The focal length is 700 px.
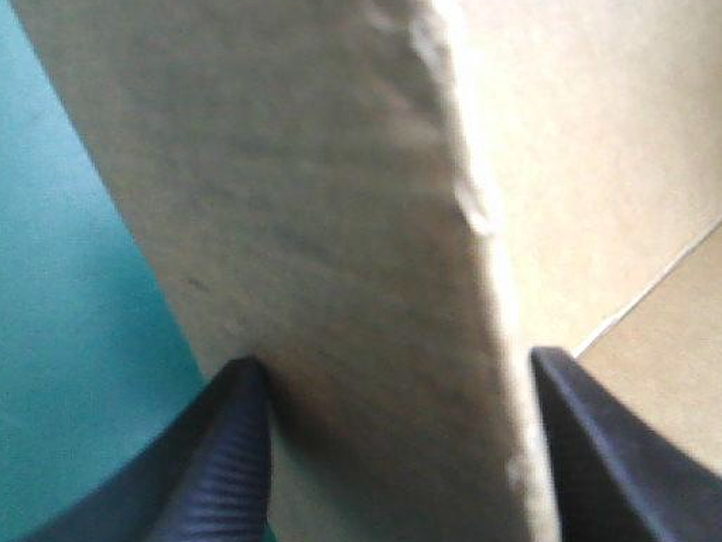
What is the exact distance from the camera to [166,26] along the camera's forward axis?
0.090 m

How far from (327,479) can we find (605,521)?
0.058m

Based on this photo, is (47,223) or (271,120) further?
(47,223)

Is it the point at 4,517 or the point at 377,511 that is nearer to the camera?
the point at 377,511

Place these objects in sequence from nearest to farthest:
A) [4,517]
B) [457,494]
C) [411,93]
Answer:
[411,93] < [457,494] < [4,517]

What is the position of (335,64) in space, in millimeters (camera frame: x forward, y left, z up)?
(69, 3, 21)

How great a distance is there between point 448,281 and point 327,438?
56mm

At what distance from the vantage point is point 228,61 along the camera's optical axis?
8.3 centimetres

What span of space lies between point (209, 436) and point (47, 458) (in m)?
0.251

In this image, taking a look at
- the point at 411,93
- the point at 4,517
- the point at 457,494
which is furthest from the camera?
the point at 4,517

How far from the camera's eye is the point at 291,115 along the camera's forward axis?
7.8cm

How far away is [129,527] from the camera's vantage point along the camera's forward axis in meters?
0.074

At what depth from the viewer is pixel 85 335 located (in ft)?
1.046

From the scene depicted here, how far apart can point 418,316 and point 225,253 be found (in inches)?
1.77

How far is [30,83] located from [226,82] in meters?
0.278

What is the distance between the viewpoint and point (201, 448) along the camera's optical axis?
0.295 ft

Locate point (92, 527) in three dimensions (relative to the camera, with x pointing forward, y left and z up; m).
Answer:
(0.074, 0.027, -0.026)

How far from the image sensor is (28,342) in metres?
0.311

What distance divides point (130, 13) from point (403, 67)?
52 mm

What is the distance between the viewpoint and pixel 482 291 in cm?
7.1

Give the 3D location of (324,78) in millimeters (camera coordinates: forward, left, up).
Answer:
(71, 4, 20)

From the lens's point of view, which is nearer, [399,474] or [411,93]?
[411,93]

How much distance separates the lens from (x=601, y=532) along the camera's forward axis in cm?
8.5
